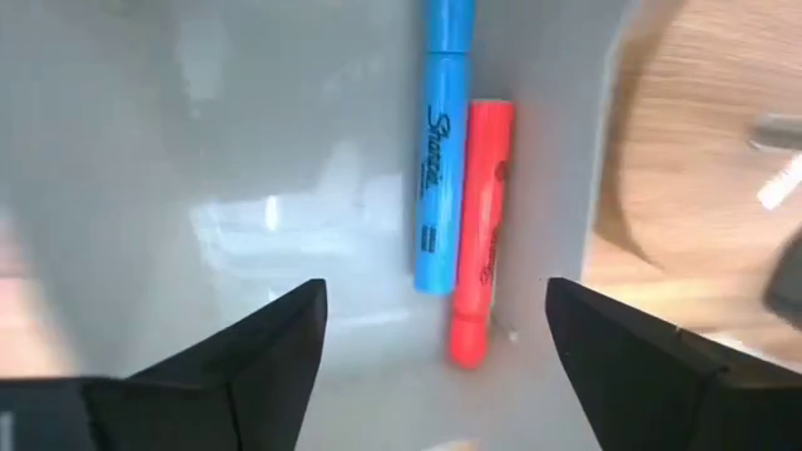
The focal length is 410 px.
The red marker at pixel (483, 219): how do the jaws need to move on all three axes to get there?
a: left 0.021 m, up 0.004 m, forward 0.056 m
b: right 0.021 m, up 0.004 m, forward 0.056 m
b: right 0.021 m, up 0.004 m, forward 0.056 m

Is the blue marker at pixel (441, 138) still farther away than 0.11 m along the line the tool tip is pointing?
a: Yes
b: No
b: No

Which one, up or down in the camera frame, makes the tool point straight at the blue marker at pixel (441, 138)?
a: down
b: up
b: up

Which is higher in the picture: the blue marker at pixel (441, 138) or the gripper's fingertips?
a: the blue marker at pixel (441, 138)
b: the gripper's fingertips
a: the blue marker at pixel (441, 138)

